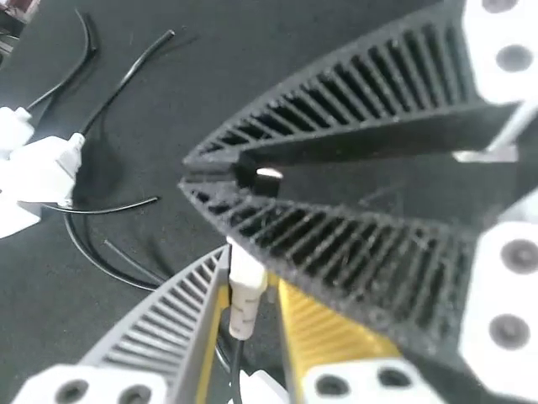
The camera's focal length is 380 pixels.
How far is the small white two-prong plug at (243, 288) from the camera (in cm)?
12.3
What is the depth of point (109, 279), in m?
0.306
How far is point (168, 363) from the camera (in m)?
0.081
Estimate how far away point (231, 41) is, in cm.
33.3
